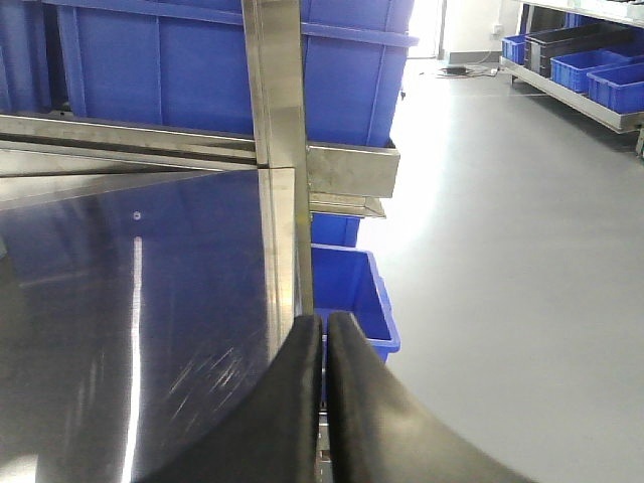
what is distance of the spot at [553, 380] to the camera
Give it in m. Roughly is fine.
1.33 metres.
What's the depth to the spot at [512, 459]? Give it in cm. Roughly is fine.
112 centimetres.
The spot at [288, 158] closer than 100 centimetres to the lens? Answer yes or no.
Yes.
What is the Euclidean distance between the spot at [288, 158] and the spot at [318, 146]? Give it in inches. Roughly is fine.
3 inches.
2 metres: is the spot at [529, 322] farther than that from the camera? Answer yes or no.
No.
